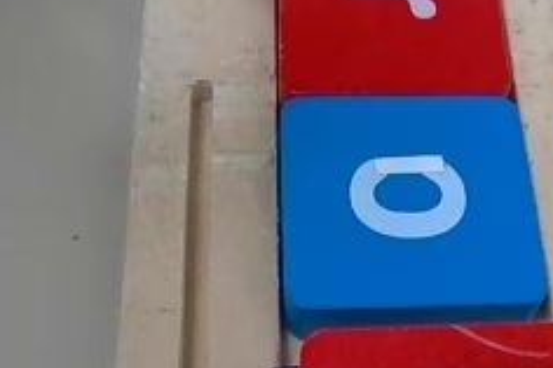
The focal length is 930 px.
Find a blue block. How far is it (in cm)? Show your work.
Position in the image: (408, 200)
Opposite edges: (282, 217), (535, 199)
Size in the image = √((535 - 282)² + (217 - 199)²) = 254 px
True size ≈ 3.1 cm
Depth = focal length · true size / size in the image = 930 · 3.1 / 254 = 11.4 cm
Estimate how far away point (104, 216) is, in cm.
12.2
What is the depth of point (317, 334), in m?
0.096
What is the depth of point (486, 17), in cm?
12.7
